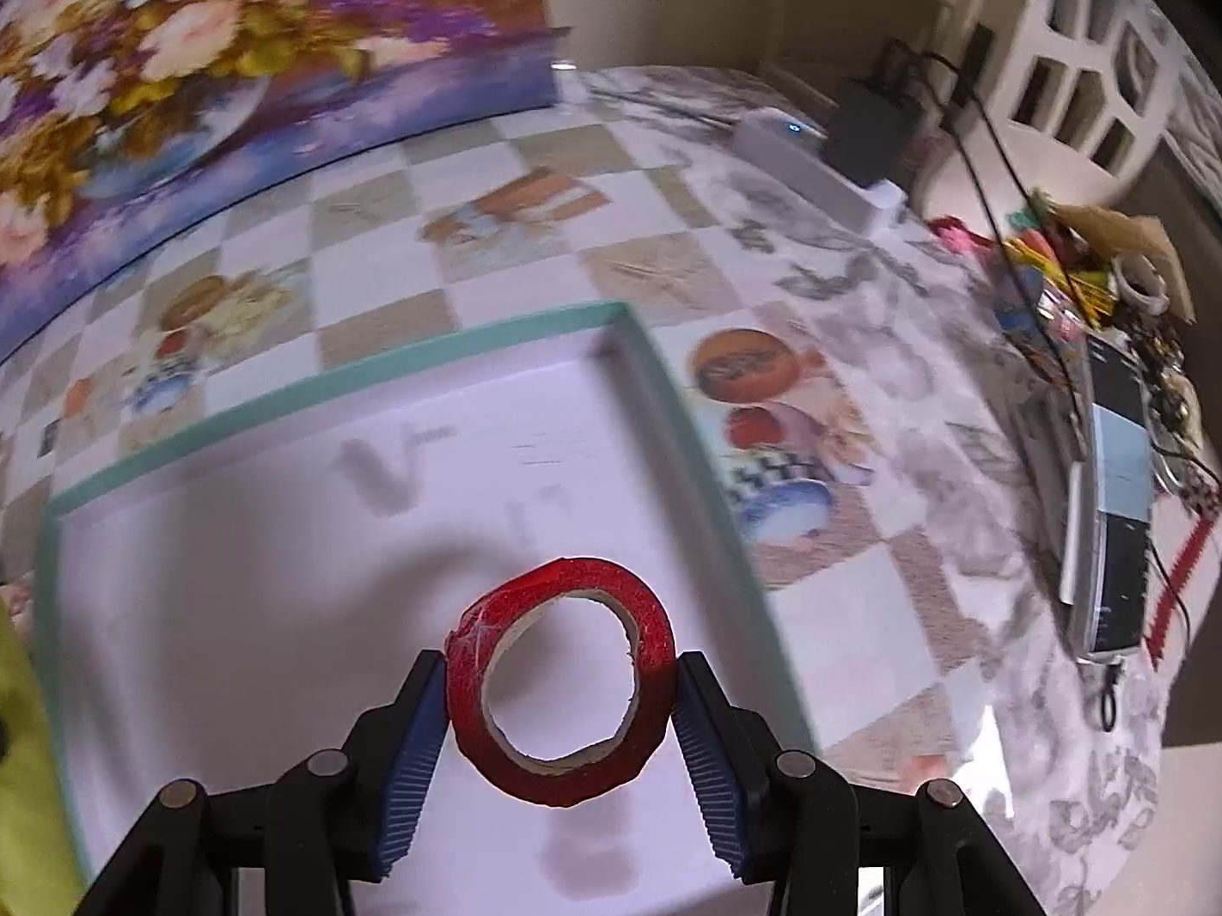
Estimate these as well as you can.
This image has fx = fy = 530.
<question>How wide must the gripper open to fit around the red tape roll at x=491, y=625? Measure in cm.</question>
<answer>5.2 cm</answer>
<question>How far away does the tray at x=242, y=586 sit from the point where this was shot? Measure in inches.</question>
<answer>7.2 in</answer>
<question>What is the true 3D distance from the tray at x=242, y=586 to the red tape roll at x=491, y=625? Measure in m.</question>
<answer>0.130 m</answer>
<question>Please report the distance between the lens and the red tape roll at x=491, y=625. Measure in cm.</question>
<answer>11.4 cm</answer>
